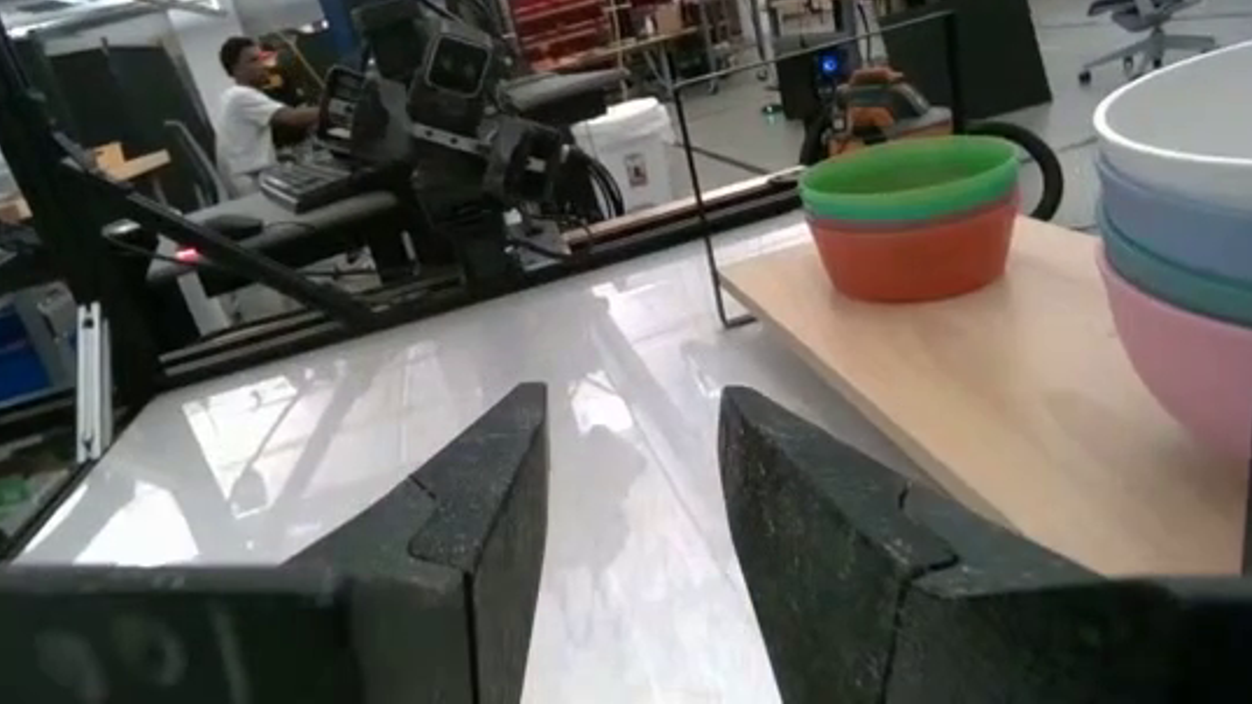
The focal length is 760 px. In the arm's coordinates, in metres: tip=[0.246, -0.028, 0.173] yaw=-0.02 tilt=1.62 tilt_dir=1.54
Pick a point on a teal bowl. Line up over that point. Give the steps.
Teal bowl: at (1218, 297)
Going straight down, the gripper lands: below the image
Gap right in the image ≈ 0.159 m
Gap up in the image ≈ 0.098 m
Image right, in the arm's axes = (cos(yaw), sin(yaw)) = (cos(-0.02), sin(-0.02)) = (1.000, -0.020)
Image up, in the arm's axes = (-sin(yaw), cos(yaw)) = (0.020, 1.000)
Move = gap right · image right + gap up · image up = 0.159 · (1.000, -0.020) + 0.098 · (0.020, 1.000) = (0.161, 0.095) m
Target = tip + move = (0.246, -0.028) + (0.161, 0.095) = (0.407, 0.067) m
Length of the move = √(0.161² + 0.095²) = 0.187 m
Lined up already (within 0.02 m)? 0.187 ≥ 0.02, so no
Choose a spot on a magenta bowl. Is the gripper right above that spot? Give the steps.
Magenta bowl: at (1192, 353)
Going straight down, the gripper lands: below the image
Gap right in the image ≈ 0.159 m
Gap up in the image ≈ 0.107 m
Image right, in the arm's axes = (cos(yaw), sin(yaw)) = (cos(-0.02), sin(-0.02)) = (1.000, -0.020)
Image up, in the arm's axes = (-sin(yaw), cos(yaw)) = (0.020, 1.000)
Move = gap right · image right + gap up · image up = 0.159 · (1.000, -0.020) + 0.107 · (0.020, 1.000) = (0.161, 0.104) m
Target = tip + move = (0.246, -0.028) + (0.161, 0.104) = (0.407, 0.076) m
Length of the move = √(0.161² + 0.104²) = 0.192 m
Lined up (within 0.02 m)? 0.192 ≥ 0.02, so no
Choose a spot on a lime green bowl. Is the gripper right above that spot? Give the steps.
Lime green bowl: at (933, 189)
Going straight down, the gripper lands: below the image
Gap right in the image ≈ 0.167 m
Gap up in the image ≈ 0.287 m
Image right, in the arm's axes = (cos(yaw), sin(yaw)) = (cos(-0.02), sin(-0.02)) = (1.000, -0.020)
Image up, in the arm's axes = (-sin(yaw), cos(yaw)) = (0.020, 1.000)
Move = gap right · image right + gap up · image up = 0.167 · (1.000, -0.020) + 0.287 · (0.020, 1.000) = (0.173, 0.284) m
Target = tip + move = (0.246, -0.028) + (0.173, 0.284) = (0.419, 0.256) m
Length of the move = √(0.173² + 0.284²) = 0.333 m
Lined up (within 0.02 m)? 0.333 ≥ 0.02, so no
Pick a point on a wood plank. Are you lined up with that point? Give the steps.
Wood plank: at (989, 378)
Going straight down, the gripper lands: below the image
Gap right in the image ≈ 0.145 m
Gap up in the image ≈ 0.201 m
Image right, in the arm's axes = (cos(yaw), sin(yaw)) = (cos(-0.02), sin(-0.02)) = (1.000, -0.020)
Image up, in the arm's axes = (-sin(yaw), cos(yaw)) = (0.020, 1.000)
Move = gap right · image right + gap up · image up = 0.145 · (1.000, -0.020) + 0.201 · (0.020, 1.000) = (0.149, 0.198) m
Target = tip + move = (0.246, -0.028) + (0.149, 0.198) = (0.395, 0.170) m
Length of the move = √(0.149² + 0.198²) = 0.248 m
Lined up (within 0.02 m)? 0.248 ≥ 0.02, so no
